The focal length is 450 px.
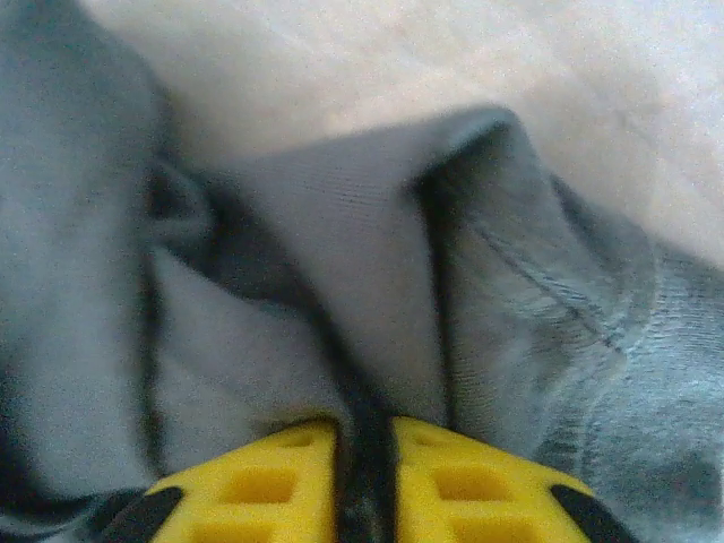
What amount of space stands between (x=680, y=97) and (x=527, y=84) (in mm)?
24

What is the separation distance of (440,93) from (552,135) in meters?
0.022

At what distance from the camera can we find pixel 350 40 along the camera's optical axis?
8.9cm

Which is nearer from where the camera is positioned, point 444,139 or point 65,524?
point 444,139

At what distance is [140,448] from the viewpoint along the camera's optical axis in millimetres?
88

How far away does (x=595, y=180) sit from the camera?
7.9 centimetres

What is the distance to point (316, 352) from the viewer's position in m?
0.084

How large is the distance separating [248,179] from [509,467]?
0.070 meters

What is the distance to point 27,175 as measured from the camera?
0.079 meters

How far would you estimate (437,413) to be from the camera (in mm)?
86

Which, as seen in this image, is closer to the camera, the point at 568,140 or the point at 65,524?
the point at 568,140

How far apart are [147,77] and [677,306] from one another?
0.120 meters

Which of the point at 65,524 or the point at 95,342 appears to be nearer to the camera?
the point at 95,342

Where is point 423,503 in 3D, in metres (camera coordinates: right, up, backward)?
(0.009, -0.031, -0.060)

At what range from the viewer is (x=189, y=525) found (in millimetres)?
57

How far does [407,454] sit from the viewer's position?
7.3 centimetres

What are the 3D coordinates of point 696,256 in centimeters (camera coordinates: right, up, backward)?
(5.8, 0.3, -7.6)
